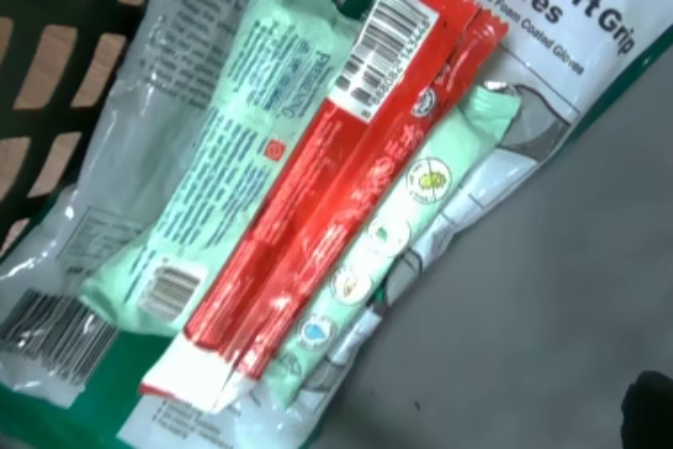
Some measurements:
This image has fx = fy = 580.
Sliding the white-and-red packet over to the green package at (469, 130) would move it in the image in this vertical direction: down.
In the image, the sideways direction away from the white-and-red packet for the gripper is left.
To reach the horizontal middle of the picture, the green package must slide left.
